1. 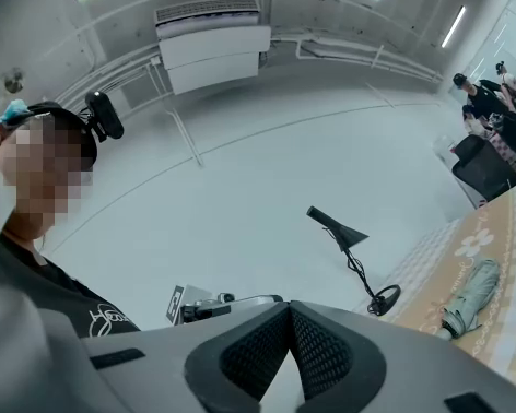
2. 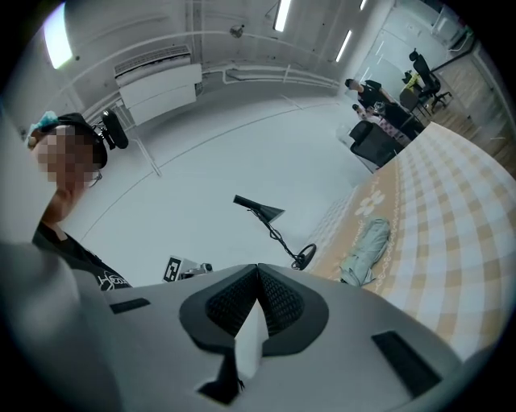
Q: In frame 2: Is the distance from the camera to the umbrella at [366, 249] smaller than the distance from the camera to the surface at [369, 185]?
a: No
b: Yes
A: b: Yes
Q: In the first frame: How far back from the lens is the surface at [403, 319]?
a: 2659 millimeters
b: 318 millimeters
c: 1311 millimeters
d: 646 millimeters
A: b: 318 millimeters
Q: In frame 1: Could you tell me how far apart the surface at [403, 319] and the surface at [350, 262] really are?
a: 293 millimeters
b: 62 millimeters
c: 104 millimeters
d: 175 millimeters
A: a: 293 millimeters
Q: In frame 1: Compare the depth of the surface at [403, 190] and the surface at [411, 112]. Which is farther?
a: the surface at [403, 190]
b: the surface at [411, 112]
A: b: the surface at [411, 112]
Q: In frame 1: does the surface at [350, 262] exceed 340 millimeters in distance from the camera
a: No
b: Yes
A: b: Yes
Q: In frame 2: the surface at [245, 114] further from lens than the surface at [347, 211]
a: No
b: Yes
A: b: Yes
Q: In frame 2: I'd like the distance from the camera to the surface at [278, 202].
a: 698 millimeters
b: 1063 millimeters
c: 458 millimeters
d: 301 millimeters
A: b: 1063 millimeters
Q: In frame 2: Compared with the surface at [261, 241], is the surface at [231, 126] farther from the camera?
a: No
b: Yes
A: b: Yes
